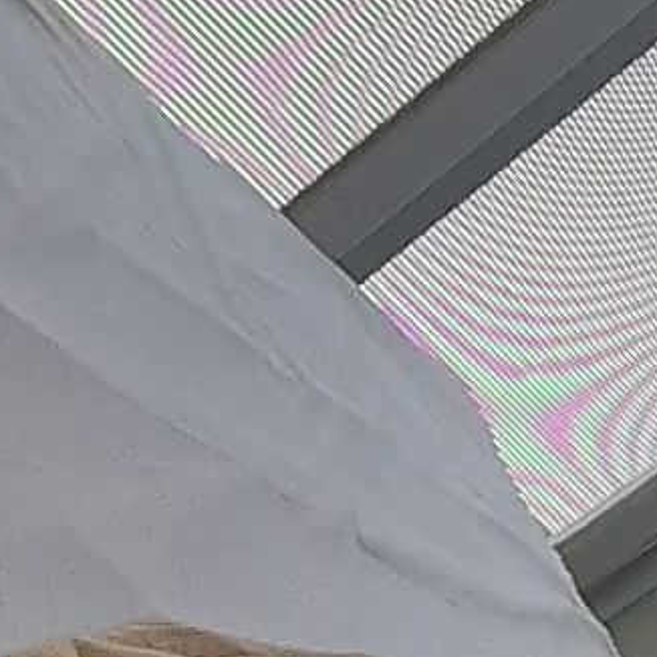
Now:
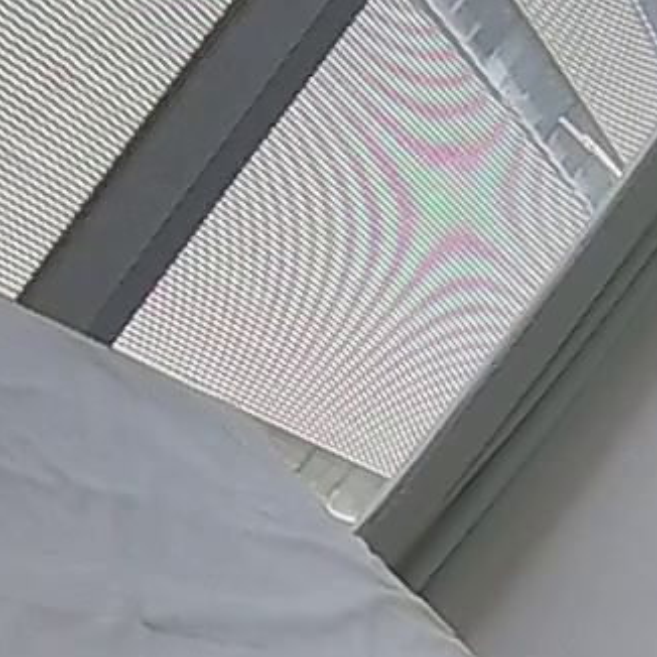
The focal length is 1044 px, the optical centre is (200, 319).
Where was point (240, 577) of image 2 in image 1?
[450, 537]
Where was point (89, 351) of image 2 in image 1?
[339, 281]
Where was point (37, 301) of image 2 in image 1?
[294, 221]
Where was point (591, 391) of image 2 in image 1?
out of view
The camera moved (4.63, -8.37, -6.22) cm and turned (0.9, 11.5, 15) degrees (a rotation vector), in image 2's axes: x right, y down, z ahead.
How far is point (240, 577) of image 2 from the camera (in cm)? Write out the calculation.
Match in image 1: (450, 537)
Lens distortion: small
Corrected for the turn = (450, 537) rotated by (-0.9, -11.5, -15) degrees = (287, 503)
Disparity in y = 503 − 577 = -74 px
Pixels from centre = 503 − 319 = 184 px
Depth = (focal length × move down − pixels from centre × move ahead) ÷ disparity = (1044 × (-8.37) − 184 × (-6.22)) ÷ (-74) = (-8738.28 − (-1144.48)) ÷ (-74) = -7593.8 ÷ (-74) = 102.6 cm
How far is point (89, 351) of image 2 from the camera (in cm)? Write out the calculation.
Match in image 1: (339, 281)
Lens distortion: small
Corrected for the turn = (339, 281) rotated by (-0.9, -11.5, -15) degrees = (119, 290)
Disparity in y = 290 − 351 = -61 px
Pixels from centre = 290 − 319 = -29 px
Depth = (focal length × move down − pixels from centre × move ahead) ÷ disparity = (1044 × (-8.37) − (-29) × (-6.22)) ÷ (-61) = (-8738.28 − 180.38) ÷ (-61) = -8918.66 ÷ (-61) = 146.2 cm
